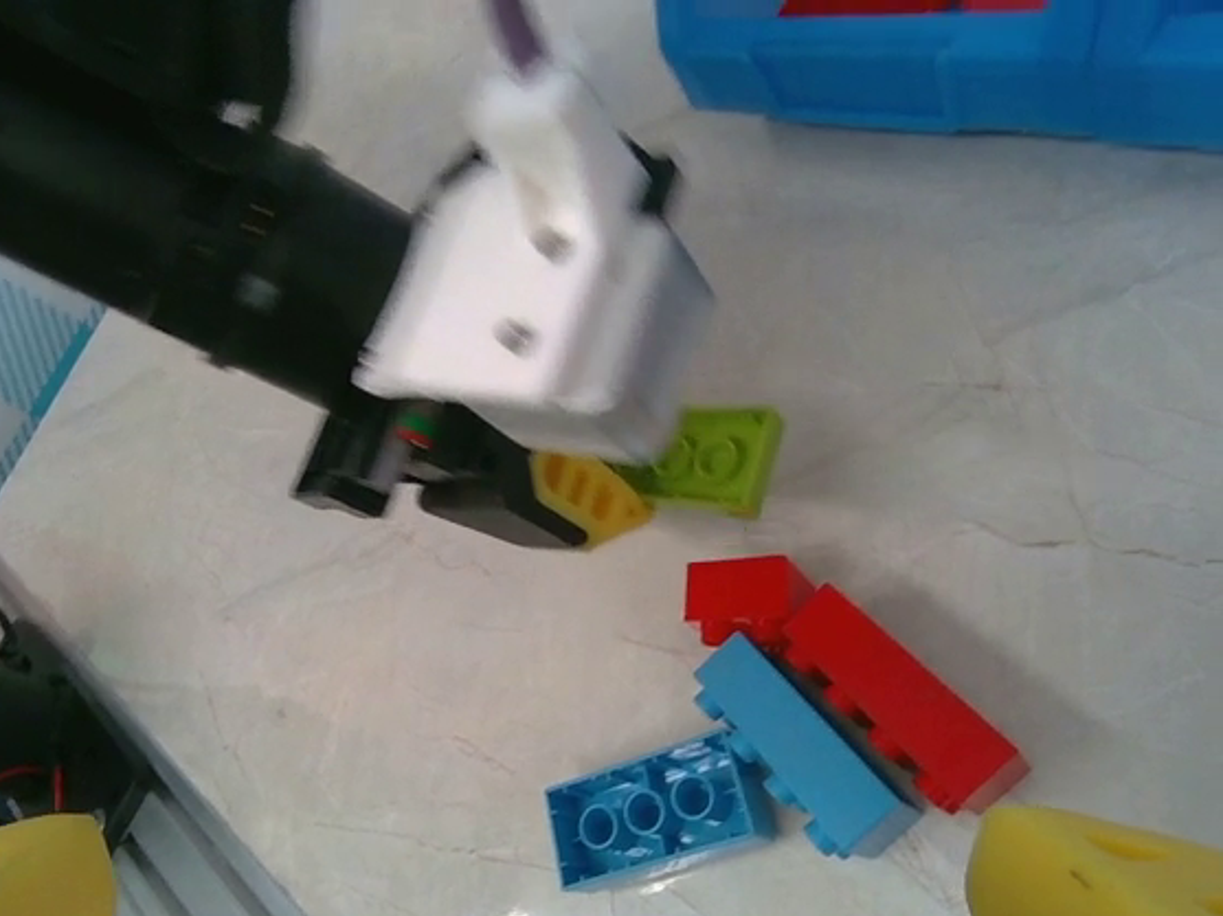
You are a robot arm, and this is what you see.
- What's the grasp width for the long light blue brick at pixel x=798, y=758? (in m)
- 0.025 meters
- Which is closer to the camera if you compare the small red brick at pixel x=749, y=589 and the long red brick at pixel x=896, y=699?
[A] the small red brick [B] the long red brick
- [B] the long red brick
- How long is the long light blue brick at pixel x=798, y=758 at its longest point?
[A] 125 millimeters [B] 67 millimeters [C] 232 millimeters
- [B] 67 millimeters
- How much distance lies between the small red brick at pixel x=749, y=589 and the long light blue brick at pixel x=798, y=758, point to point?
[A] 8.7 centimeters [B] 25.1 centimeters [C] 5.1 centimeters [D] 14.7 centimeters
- [C] 5.1 centimeters
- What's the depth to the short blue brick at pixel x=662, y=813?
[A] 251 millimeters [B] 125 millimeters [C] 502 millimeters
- [A] 251 millimeters
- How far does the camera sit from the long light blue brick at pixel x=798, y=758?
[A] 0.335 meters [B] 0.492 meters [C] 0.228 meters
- [C] 0.228 meters
